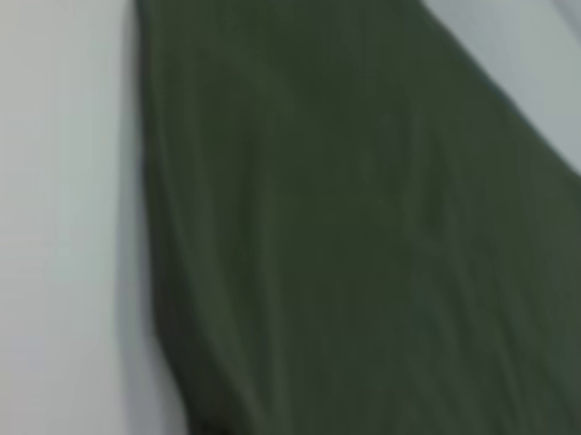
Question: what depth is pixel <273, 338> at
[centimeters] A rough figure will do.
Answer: I'd say 35 centimeters.

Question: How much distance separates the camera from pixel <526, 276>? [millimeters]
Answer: The depth is 618 millimeters.

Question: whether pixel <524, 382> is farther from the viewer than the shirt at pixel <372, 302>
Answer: Yes

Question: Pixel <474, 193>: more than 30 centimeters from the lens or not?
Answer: Yes

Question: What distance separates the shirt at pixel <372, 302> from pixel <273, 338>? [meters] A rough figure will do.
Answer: approx 0.09 meters

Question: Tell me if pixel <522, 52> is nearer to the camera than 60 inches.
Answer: Yes

